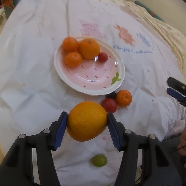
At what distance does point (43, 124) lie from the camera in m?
0.147

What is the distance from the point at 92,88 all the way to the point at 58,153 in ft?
0.540

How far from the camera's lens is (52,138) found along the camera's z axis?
0.213 ft

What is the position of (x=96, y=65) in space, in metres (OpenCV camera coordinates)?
(0.010, -0.080, 0.248)

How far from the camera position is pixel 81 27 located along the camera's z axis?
0.889ft

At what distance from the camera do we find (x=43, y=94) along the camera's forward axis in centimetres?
17.1

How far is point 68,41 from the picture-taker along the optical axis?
184 mm

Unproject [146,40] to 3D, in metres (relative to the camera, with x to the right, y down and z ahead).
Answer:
(0.336, -0.315, 0.392)

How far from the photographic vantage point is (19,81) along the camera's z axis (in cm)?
14.3

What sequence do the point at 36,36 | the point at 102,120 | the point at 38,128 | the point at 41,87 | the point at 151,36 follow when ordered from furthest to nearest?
the point at 151,36 → the point at 36,36 → the point at 41,87 → the point at 38,128 → the point at 102,120

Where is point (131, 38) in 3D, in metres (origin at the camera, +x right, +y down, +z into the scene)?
(0.193, -0.263, 0.342)

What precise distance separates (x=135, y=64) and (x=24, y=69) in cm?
35.0

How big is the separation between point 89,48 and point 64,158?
25.7 centimetres

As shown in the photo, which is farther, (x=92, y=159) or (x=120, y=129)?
(x=92, y=159)

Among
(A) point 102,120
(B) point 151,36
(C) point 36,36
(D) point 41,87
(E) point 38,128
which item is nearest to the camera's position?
(A) point 102,120

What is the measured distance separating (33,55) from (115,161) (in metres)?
0.341

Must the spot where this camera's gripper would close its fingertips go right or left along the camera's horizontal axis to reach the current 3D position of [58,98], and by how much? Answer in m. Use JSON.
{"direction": "left", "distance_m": 0.065}

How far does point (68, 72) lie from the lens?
0.683 ft

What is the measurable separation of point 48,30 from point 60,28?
0.046 metres

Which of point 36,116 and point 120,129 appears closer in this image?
point 120,129

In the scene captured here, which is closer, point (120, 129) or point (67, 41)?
point (120, 129)

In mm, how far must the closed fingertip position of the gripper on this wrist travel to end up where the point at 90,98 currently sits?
78

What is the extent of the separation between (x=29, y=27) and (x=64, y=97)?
289mm

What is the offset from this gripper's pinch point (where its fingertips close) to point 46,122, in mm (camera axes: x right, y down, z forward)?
(-82, 27, 22)

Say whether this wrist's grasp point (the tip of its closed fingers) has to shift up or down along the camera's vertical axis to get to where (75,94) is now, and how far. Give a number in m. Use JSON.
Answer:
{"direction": "up", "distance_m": 0.030}

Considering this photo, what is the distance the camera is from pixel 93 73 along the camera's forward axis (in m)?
0.237

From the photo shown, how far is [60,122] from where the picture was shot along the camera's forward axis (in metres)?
0.088
